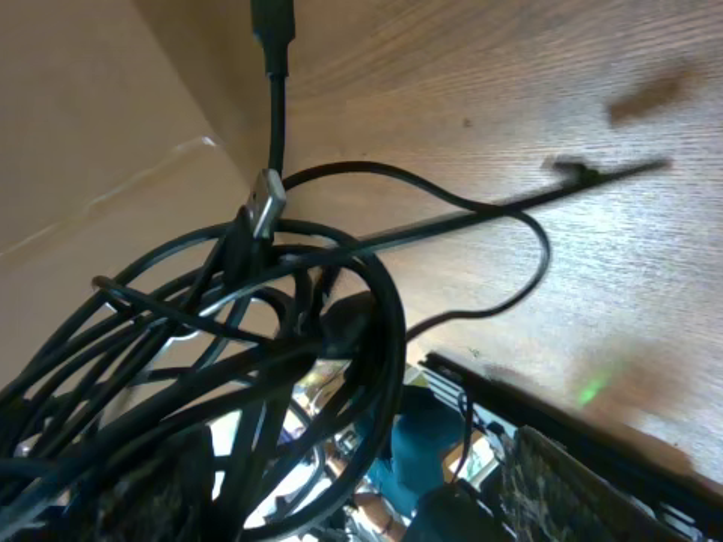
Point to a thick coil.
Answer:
[234,345]

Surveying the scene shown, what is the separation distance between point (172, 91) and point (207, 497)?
77.0 cm

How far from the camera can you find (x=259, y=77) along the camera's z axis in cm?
50.1

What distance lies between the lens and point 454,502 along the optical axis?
1.314ft

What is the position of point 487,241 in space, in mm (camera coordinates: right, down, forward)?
(90, -21, 349)

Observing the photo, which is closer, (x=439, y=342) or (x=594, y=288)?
(x=594, y=288)

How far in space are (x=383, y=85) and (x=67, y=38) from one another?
1.891ft

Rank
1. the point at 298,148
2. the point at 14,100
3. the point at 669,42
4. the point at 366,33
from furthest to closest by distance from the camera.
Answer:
1. the point at 14,100
2. the point at 298,148
3. the point at 366,33
4. the point at 669,42

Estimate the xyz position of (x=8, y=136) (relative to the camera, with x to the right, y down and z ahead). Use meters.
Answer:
(-0.471, -0.180, 0.649)

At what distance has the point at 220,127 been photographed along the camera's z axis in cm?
73.4

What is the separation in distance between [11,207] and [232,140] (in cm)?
30.8

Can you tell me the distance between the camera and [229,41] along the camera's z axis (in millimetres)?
505

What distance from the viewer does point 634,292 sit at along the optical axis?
26.5 cm

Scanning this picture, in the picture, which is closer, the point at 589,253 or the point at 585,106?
the point at 585,106

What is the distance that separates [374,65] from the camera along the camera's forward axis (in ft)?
1.082

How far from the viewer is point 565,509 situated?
70mm

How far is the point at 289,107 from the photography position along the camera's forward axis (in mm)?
486

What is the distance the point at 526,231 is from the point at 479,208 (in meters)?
0.034
